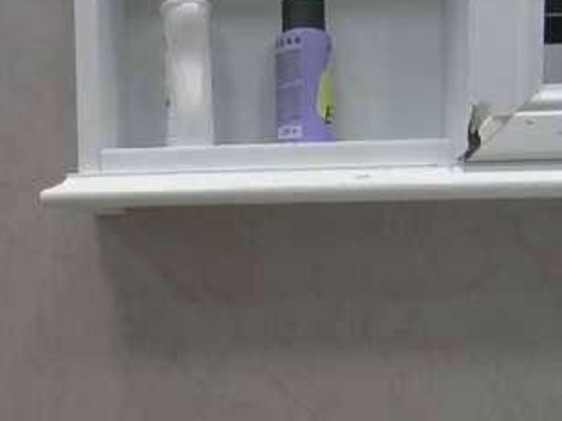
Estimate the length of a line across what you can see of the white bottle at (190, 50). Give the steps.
Physical size ~ 3.3 cm
Endpoints: (166, 52), (209, 50)
Apparent size = sqrt((209 - 166)**2 + (52 - 50)**2) = 43 px
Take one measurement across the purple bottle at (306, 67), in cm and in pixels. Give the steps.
Physical size ~ 4.1 cm
Endpoints: (277, 67), (329, 67)
Apparent size = 329 - 277 = 52 px
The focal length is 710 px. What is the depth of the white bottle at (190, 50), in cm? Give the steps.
Distance from the camera = focal length * physical size / apparent size = 710 * 3.3 / 43 = 54.5 cm
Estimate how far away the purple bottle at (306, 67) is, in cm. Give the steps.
Distance from the camera = focal length * physical size / apparent size = 710 * 4.1 / 52 = 56.0 cm
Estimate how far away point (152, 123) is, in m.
0.62
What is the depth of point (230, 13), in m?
0.60
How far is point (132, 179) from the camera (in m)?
0.51
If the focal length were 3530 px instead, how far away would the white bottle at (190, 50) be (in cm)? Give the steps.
Distance from the camera = focal length * physical size / apparent size = 3530 * 3.3 / 43 = 270.9 cm
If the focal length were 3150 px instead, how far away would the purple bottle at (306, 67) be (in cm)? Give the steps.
Distance from the camera = focal length * physical size / apparent size = 3150 * 4.1 / 52 = 248.4 cm
